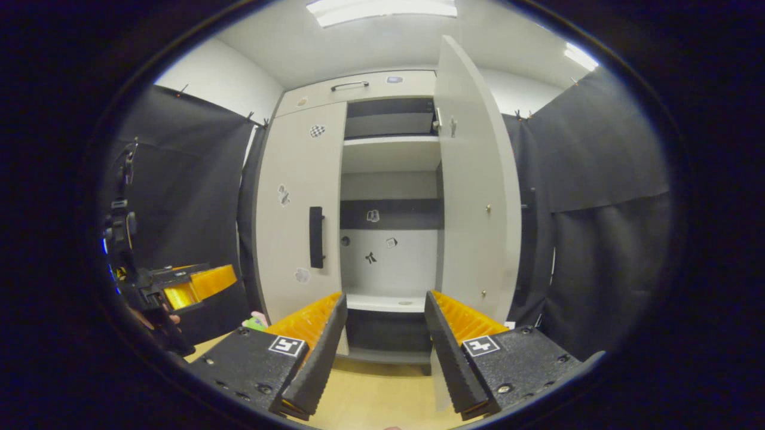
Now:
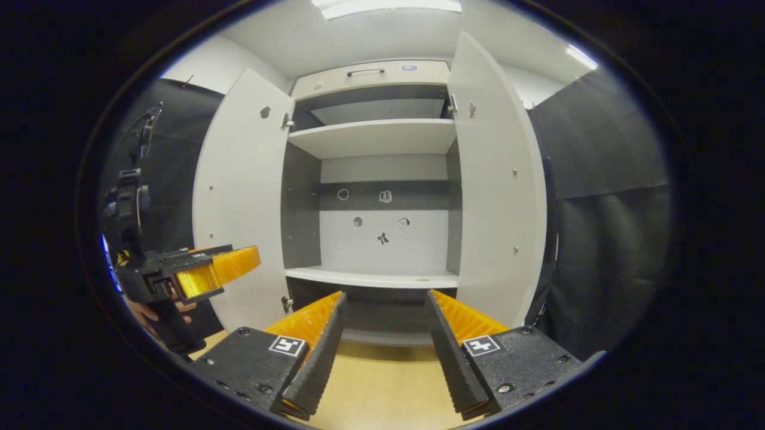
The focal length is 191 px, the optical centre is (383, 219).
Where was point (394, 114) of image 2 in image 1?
[381, 130]
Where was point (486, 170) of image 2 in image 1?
[465, 196]
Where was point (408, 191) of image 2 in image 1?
[396, 210]
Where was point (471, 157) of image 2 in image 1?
[453, 179]
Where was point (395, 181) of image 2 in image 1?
[383, 200]
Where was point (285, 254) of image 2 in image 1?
hidden
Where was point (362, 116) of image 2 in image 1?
[349, 133]
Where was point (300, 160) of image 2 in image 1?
hidden
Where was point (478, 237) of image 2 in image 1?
[457, 267]
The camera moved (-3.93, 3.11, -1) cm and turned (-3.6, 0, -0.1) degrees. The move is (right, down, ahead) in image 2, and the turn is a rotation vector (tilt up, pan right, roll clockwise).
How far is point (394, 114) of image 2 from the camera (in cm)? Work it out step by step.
In image 1: (381, 130)
Lens distortion: too large to triangulate
Depth by eye ≈ 51.9 cm
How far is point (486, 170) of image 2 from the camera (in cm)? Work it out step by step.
In image 1: (465, 196)
Lens distortion: too large to triangulate
Depth by eye ≈ 23.1 cm
